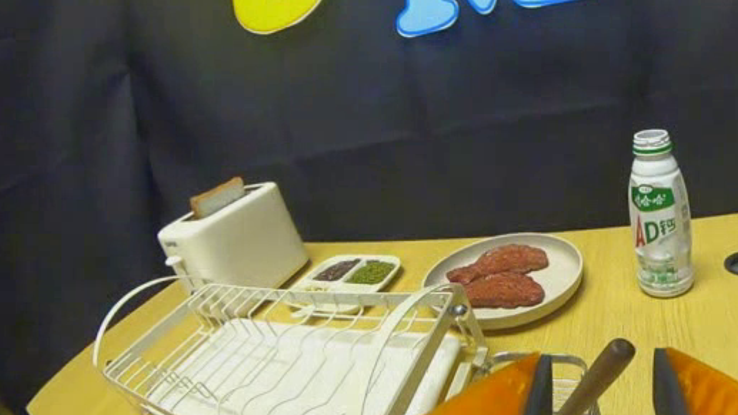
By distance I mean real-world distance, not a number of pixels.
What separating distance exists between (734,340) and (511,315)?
22.0 centimetres

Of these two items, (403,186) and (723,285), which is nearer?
(723,285)

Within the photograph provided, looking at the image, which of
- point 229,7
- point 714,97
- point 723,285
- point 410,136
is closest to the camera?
point 723,285

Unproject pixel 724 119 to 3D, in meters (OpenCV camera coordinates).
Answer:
(0.473, -0.141, 0.489)

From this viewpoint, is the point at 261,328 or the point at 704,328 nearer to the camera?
the point at 704,328

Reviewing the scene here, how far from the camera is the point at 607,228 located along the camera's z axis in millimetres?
629

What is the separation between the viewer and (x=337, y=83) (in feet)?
2.627

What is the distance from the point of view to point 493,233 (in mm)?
747

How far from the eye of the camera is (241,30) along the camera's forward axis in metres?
0.886

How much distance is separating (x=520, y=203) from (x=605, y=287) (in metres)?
0.251

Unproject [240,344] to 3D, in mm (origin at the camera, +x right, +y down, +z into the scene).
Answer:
(-196, 205, 606)

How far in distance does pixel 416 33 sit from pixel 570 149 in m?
0.321

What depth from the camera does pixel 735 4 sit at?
422 mm

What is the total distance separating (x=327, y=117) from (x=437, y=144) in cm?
22.2

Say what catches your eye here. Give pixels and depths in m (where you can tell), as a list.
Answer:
- white wire dish rack (287, 360)
- small two-part dish (351, 270): 0.713 m
- brown wooden handle (590, 388): 0.165 m
- white bottle (658, 214): 0.373 m
- white toaster (234, 238): 0.691 m

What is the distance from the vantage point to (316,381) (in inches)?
18.82

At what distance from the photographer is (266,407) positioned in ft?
1.485

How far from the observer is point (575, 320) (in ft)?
1.446
